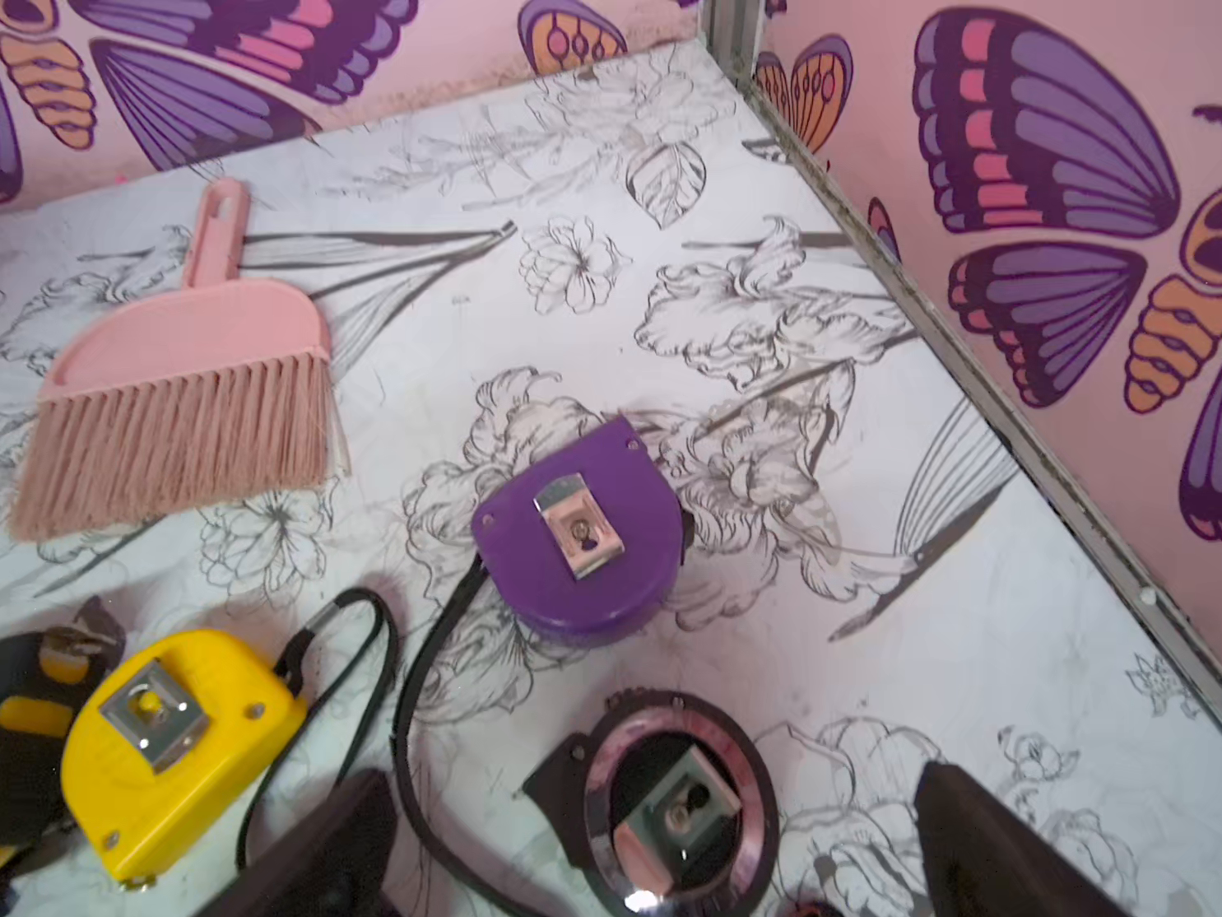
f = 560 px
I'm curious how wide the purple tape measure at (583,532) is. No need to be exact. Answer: Around 65 millimetres across.
